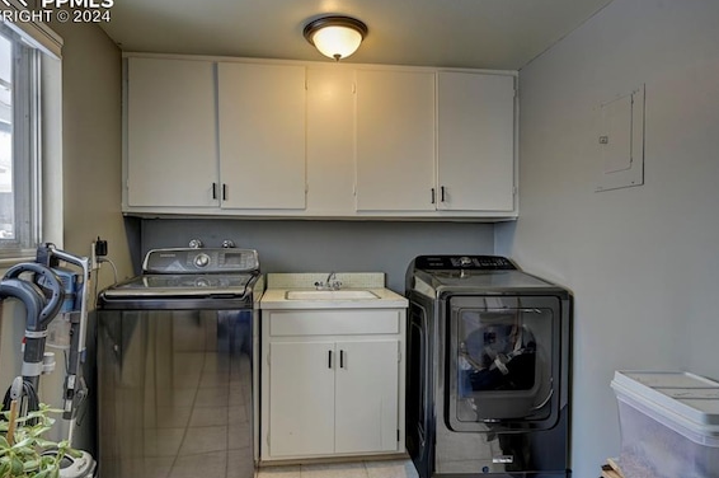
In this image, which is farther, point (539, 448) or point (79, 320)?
point (539, 448)

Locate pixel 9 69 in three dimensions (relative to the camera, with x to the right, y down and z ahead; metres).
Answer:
(-1.29, -0.62, 1.62)

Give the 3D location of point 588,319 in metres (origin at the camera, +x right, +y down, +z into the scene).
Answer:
(1.09, 0.39, 2.06)

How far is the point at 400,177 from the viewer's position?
8.67 feet

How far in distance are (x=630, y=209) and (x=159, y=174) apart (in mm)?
2366

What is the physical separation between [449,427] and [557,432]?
1.82 ft

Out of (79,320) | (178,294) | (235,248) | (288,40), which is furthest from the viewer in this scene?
(235,248)

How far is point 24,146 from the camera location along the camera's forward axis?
67.2 inches

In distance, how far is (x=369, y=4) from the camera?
1933 mm

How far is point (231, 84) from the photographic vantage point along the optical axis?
8.20 feet

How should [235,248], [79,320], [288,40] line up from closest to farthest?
[79,320] < [288,40] < [235,248]

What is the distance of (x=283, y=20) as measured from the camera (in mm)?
2093

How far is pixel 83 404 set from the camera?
1.92 metres

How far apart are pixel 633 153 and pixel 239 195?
196cm

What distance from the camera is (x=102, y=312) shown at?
1895 millimetres

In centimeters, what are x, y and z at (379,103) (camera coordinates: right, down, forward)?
(12, -81, 262)

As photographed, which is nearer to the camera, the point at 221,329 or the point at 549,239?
the point at 221,329

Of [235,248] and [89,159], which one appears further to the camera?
[235,248]

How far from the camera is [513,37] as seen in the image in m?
2.28

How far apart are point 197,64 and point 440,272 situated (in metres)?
1.85

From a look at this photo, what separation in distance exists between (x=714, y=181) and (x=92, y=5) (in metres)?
2.53

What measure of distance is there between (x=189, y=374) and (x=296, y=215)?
106cm

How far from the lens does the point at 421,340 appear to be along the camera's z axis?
93.7 inches
